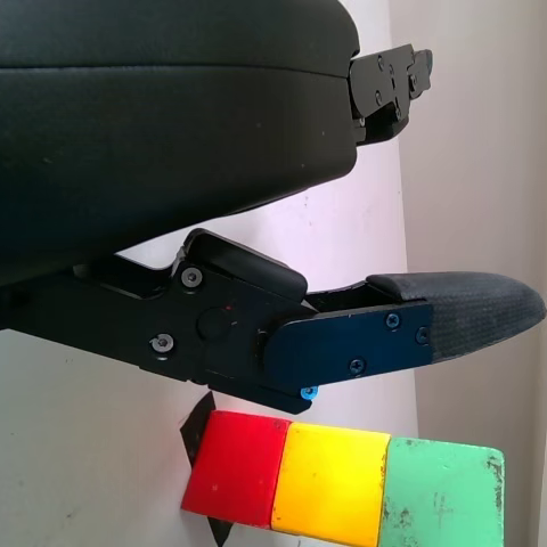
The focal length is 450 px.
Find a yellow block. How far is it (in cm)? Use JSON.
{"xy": [331, 484], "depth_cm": 20.1}
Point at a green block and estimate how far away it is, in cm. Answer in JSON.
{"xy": [445, 487], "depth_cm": 19.3}
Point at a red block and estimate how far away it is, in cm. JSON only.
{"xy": [231, 487], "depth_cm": 21.0}
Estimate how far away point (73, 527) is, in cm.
15.8
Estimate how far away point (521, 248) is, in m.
0.58
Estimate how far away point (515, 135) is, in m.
0.53
